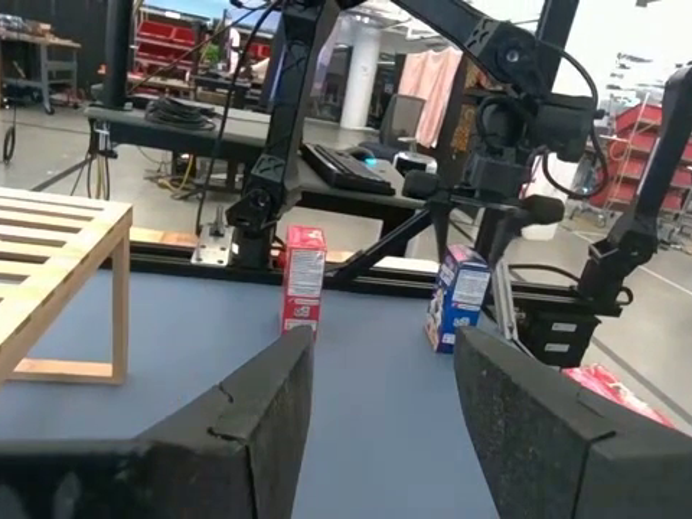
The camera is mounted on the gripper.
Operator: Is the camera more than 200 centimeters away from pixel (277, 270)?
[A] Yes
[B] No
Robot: B
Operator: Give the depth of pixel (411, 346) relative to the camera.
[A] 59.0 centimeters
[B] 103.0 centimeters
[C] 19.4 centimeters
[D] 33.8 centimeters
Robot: A
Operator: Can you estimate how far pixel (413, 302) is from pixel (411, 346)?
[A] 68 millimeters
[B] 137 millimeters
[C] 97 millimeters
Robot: B
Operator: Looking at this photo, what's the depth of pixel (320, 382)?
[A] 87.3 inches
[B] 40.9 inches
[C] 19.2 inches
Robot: C
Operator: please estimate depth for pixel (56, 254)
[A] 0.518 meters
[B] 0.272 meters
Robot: B
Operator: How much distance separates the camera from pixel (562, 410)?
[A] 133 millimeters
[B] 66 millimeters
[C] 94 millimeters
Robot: B
